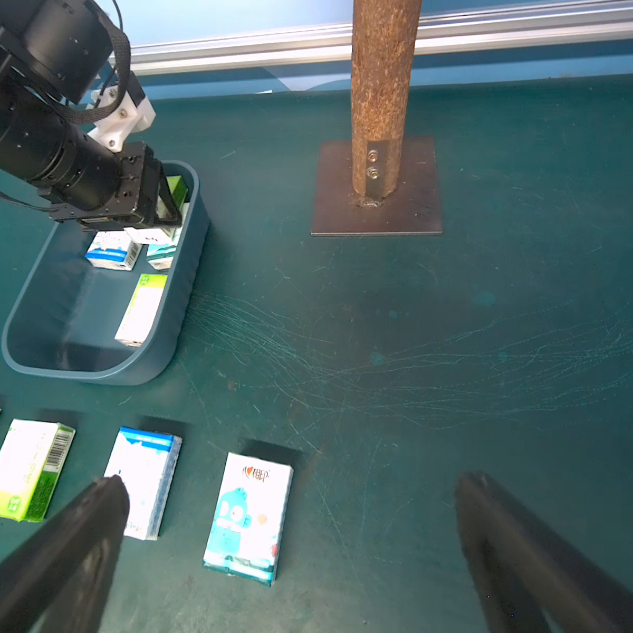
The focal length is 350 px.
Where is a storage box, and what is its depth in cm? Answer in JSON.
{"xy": [101, 378], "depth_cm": 30.5}
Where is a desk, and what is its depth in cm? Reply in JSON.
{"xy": [489, 329], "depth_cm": 33.5}
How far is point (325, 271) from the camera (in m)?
0.395
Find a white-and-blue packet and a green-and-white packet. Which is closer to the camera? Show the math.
White-and-blue packet: at (144, 483), depth ≈ 29.9 cm
Green-and-white packet: at (141, 310), depth ≈ 37.7 cm
Depths: 29.9 < 37.7
Closer to the camera: white-and-blue packet
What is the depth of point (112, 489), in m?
0.089
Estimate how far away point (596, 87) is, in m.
0.451
